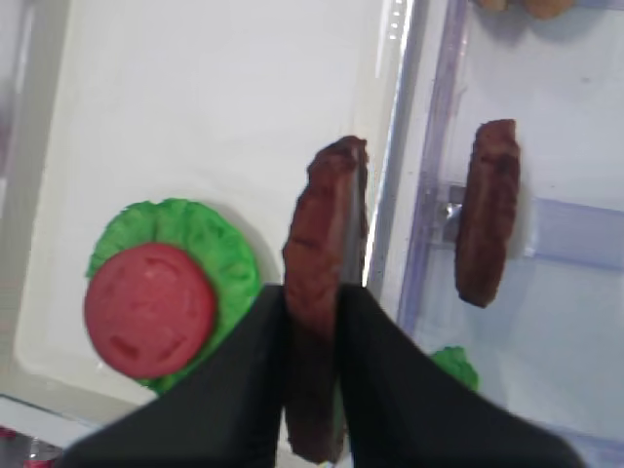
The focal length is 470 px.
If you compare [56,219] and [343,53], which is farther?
[56,219]

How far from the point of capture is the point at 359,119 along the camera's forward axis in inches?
11.69

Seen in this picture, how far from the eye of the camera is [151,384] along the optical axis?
0.959ft

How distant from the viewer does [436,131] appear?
0.288 metres

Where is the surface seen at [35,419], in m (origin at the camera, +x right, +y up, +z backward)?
(-0.187, -0.134, -0.321)

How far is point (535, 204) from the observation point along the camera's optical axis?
0.899 ft

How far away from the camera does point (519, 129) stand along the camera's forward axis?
27.8 cm

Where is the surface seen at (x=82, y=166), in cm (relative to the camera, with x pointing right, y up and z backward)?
(-16.4, 3.7, -33.8)

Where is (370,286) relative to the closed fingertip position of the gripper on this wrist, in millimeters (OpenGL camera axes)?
(35, -16, -170)

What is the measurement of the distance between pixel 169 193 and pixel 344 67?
0.143m

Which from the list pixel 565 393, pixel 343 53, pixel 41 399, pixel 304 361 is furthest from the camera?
pixel 41 399

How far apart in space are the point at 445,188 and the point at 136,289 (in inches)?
7.76

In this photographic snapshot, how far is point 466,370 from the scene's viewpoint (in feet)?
0.762

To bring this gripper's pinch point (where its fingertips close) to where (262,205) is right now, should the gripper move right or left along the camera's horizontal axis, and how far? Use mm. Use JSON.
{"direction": "left", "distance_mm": 33}

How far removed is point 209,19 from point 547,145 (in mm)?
228

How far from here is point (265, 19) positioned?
31.2 cm

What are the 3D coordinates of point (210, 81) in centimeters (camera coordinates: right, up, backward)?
(-7.0, 9.2, -31.8)

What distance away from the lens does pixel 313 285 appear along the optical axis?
9.8cm

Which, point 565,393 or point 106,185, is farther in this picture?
point 106,185

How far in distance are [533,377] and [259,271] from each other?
0.567 feet

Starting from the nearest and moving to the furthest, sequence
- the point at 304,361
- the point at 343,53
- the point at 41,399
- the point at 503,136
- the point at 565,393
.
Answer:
1. the point at 304,361
2. the point at 503,136
3. the point at 565,393
4. the point at 343,53
5. the point at 41,399

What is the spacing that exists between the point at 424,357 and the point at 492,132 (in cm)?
15.0

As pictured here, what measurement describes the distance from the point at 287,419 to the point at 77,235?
280 millimetres

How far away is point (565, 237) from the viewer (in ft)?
0.887

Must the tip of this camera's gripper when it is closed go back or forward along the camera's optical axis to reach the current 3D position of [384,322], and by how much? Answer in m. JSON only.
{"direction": "back", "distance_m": 0.025}

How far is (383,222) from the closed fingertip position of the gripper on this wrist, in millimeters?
174

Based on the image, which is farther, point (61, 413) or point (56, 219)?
point (56, 219)
